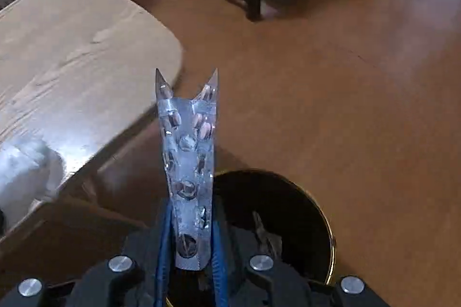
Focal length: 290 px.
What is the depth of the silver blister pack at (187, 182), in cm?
11.3
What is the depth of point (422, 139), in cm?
64.3
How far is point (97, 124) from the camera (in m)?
0.264
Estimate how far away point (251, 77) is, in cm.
86.1
